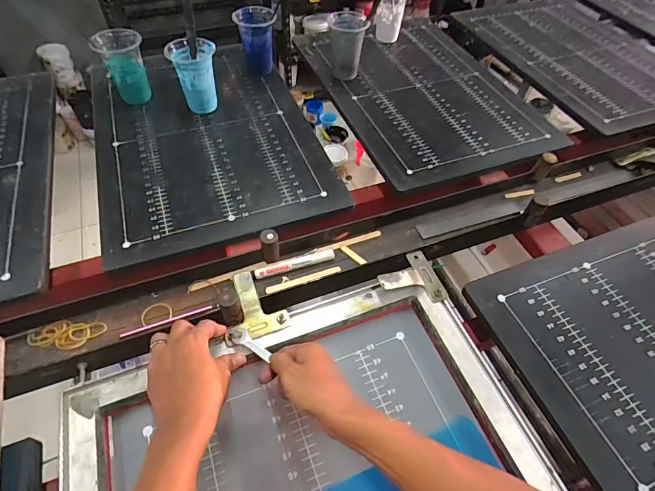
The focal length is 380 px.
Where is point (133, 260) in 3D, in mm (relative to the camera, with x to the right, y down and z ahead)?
(-286, 23, 568)

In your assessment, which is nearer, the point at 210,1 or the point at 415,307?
the point at 415,307

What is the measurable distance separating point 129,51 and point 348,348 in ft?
2.29

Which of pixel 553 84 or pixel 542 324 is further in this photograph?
pixel 553 84

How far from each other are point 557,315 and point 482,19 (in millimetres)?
992

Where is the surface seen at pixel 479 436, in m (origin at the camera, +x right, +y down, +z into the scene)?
(0.174, 0.219, 0.439)

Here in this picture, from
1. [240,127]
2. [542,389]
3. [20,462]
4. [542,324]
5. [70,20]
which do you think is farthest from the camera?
[70,20]

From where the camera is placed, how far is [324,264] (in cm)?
57.0

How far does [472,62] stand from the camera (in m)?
0.98

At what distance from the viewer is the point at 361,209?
0.66m

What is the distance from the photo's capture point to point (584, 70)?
0.97 metres

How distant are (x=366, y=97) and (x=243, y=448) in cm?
72.2

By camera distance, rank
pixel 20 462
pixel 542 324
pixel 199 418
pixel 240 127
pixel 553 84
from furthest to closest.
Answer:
pixel 553 84, pixel 240 127, pixel 542 324, pixel 20 462, pixel 199 418

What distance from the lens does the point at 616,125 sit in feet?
2.64

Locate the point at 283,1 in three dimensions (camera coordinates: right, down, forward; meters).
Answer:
(-0.215, -1.196, 1.891)

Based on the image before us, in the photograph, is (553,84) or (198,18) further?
(198,18)

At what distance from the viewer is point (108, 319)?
50.8 cm

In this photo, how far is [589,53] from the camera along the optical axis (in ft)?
3.47

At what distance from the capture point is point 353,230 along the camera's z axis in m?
0.60

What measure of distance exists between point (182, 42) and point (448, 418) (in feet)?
2.54

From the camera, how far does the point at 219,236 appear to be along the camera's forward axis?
607mm

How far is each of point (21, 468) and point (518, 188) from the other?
80.4 cm

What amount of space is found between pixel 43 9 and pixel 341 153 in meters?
1.64
